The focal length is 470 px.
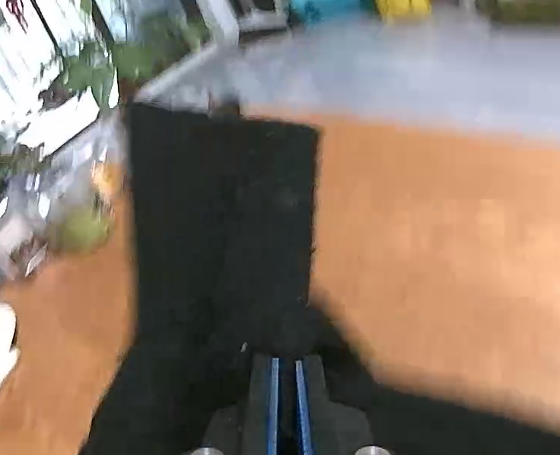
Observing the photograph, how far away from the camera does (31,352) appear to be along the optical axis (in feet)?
1.864

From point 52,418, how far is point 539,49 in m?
1.907

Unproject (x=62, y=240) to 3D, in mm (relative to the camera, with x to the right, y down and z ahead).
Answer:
(-336, 17, 673)

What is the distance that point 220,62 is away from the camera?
2523 millimetres

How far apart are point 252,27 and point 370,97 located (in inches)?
46.51

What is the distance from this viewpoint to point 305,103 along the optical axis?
176.5 cm

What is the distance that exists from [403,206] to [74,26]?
2577mm

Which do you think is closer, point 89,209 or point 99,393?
point 99,393

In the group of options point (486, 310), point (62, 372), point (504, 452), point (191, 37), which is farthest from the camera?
point (191, 37)

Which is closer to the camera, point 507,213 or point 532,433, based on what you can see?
point 532,433

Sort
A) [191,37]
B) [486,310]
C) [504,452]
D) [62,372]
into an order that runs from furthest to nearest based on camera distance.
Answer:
[191,37], [62,372], [486,310], [504,452]

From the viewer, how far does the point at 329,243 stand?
0.535 m

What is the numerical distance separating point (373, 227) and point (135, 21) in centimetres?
238.5

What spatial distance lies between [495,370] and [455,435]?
0.074 metres

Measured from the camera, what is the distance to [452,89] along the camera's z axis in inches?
59.44

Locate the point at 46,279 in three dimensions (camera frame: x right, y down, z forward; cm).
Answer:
(-37.5, 8.2, 69.0)

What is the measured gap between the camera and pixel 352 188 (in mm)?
595

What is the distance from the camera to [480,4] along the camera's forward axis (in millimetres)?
1885

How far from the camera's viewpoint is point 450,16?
6.583ft

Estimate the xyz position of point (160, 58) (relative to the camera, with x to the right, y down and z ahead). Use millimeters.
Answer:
(-684, -979, 2546)

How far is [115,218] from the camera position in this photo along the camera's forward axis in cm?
73.8

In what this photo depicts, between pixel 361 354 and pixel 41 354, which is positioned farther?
pixel 41 354

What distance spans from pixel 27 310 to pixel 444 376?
1.969 ft
